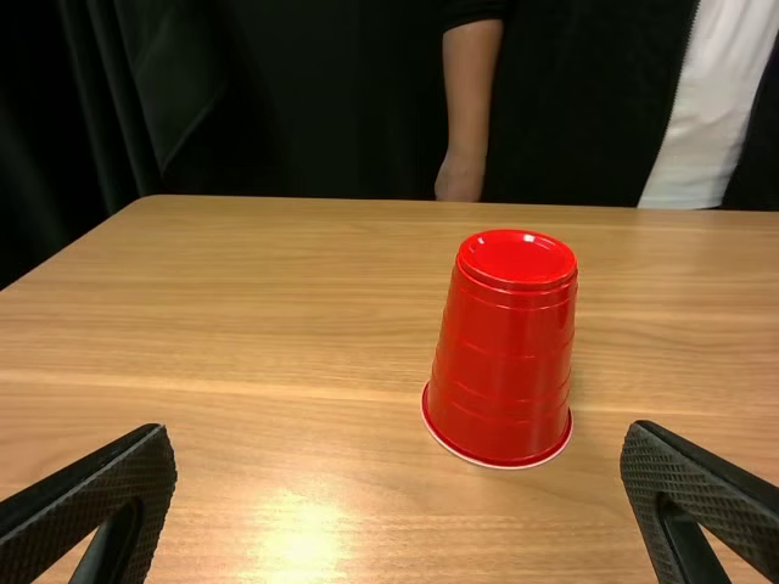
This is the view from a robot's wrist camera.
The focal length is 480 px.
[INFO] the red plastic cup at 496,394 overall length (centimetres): 13.4
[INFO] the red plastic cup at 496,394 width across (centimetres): 7.1
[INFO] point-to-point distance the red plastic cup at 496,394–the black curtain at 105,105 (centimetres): 65.6
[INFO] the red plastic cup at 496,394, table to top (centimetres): 11.4
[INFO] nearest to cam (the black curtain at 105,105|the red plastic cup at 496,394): red plastic cup
